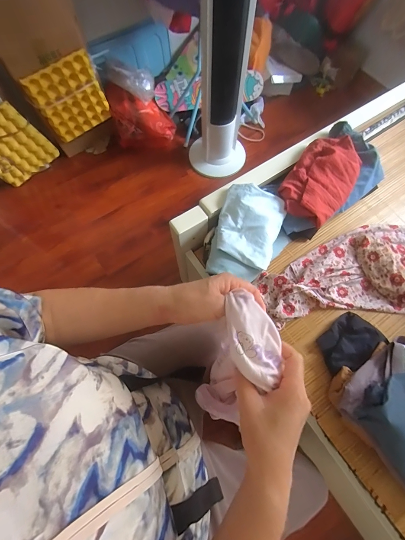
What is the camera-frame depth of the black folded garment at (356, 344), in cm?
62.4
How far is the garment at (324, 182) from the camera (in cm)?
70.0
